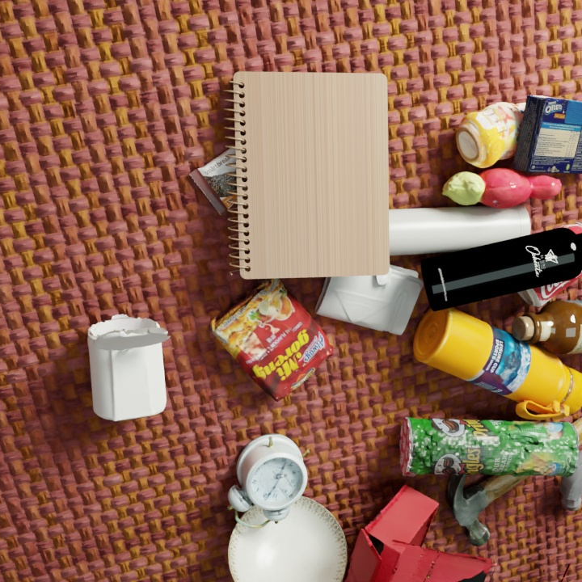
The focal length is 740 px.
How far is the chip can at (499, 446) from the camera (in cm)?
94.5
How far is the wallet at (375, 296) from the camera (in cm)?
87.2
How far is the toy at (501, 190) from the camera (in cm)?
83.9
